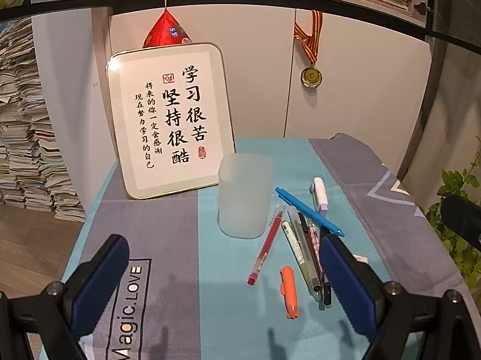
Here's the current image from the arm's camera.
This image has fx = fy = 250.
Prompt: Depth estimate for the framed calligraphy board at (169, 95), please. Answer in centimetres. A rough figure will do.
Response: 37 cm

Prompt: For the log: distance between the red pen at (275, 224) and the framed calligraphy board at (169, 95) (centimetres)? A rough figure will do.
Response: 26 cm

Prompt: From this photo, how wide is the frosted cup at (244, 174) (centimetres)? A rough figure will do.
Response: 6 cm

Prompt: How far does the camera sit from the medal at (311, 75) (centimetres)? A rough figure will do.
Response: 63 cm

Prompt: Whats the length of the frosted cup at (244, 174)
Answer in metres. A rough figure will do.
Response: 0.11 m

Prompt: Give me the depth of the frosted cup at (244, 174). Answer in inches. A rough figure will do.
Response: 12 in

